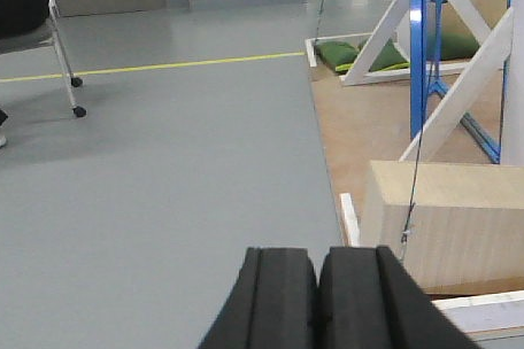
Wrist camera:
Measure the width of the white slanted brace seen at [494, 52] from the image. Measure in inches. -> 3.6 in
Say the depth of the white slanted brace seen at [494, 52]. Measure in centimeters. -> 172.0 cm
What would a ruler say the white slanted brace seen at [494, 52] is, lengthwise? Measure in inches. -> 18.4 in
